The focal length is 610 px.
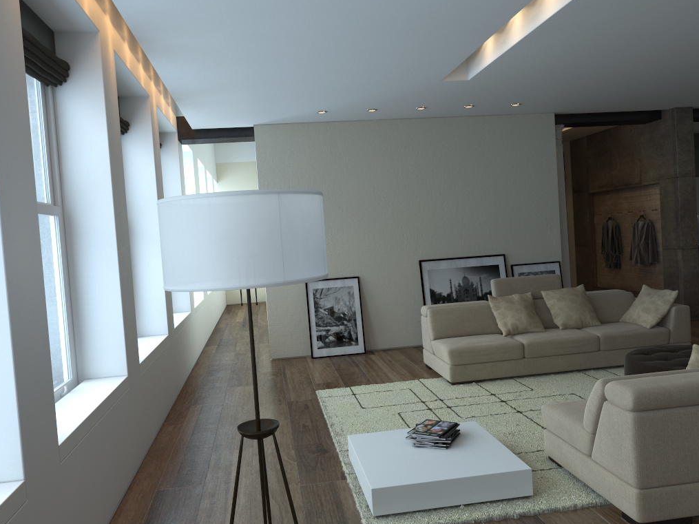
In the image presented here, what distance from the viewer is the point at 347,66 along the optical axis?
5.32 meters

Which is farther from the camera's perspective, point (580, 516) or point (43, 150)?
point (43, 150)

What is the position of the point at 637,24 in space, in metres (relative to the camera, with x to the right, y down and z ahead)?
(2.21, -1.82, 4.69)

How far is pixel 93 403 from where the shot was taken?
11.4 ft

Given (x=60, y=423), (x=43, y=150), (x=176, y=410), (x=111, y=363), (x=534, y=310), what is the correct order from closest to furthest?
(x=60, y=423)
(x=43, y=150)
(x=111, y=363)
(x=176, y=410)
(x=534, y=310)

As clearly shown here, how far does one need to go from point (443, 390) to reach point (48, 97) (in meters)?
4.04

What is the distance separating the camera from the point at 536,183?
8.25 meters

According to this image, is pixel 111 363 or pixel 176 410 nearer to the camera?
pixel 111 363

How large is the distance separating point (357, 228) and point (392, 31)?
3.69 meters

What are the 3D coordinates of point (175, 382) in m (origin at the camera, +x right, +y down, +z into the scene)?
(-1.76, 1.22, 6.18)

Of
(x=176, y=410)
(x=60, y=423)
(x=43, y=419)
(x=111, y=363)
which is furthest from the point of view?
(x=176, y=410)

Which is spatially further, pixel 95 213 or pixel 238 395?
pixel 238 395

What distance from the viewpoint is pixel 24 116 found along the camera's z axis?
262cm

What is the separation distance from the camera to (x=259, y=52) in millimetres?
4757

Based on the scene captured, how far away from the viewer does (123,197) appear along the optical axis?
4429 millimetres

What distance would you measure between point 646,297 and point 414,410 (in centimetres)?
304

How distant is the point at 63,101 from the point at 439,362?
13.5 feet

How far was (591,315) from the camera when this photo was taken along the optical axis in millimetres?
6477

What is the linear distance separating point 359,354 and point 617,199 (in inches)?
214

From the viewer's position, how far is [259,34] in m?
4.35

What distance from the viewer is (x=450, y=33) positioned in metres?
4.60

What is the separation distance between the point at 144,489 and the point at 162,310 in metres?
2.35

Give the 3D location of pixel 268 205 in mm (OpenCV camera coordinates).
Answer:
(-305, -214, 2314)
